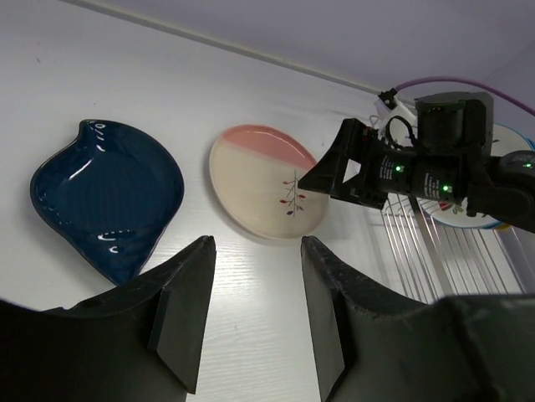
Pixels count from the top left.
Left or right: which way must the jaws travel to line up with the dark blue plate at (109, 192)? left
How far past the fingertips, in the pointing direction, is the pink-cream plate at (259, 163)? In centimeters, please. 29.0 centimeters
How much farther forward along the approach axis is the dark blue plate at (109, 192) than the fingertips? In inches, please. 6.6 inches
